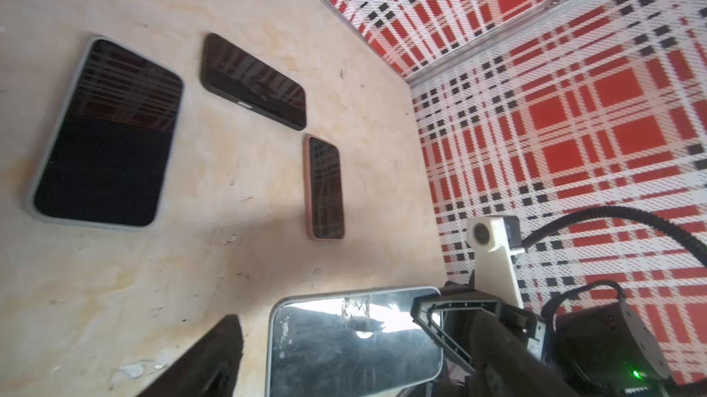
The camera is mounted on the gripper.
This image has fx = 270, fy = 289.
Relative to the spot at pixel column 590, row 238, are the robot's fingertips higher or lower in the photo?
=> lower
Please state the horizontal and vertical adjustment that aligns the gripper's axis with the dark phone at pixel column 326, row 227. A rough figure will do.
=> 41 mm left; 147 mm down
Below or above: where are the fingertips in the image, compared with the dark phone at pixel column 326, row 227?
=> below
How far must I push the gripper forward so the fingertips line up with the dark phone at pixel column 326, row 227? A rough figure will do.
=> 258 mm
